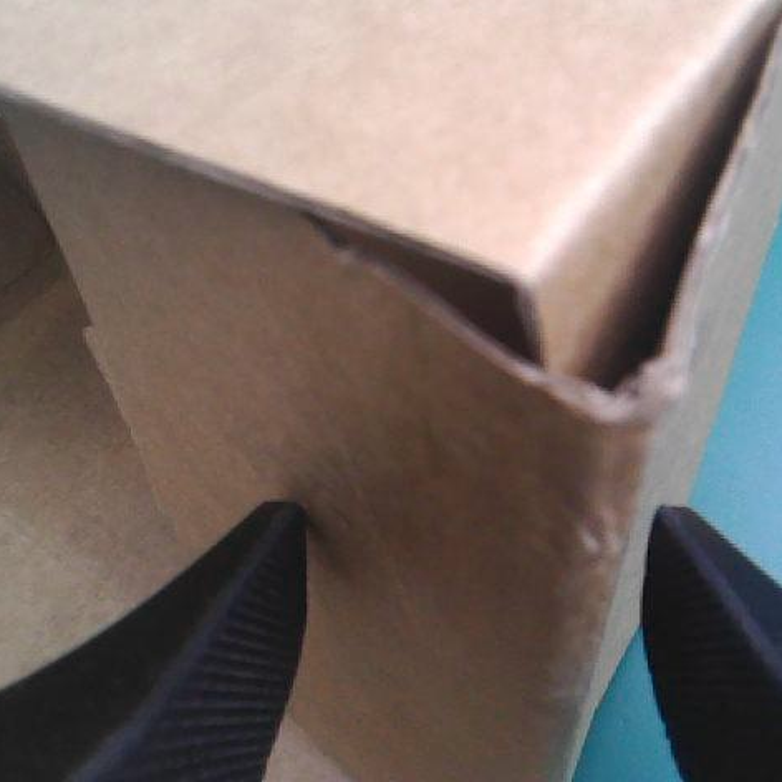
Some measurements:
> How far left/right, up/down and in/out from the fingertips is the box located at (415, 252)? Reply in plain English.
0.6 cm to the left, 5.5 cm up and 3.0 cm back in the gripper frame.
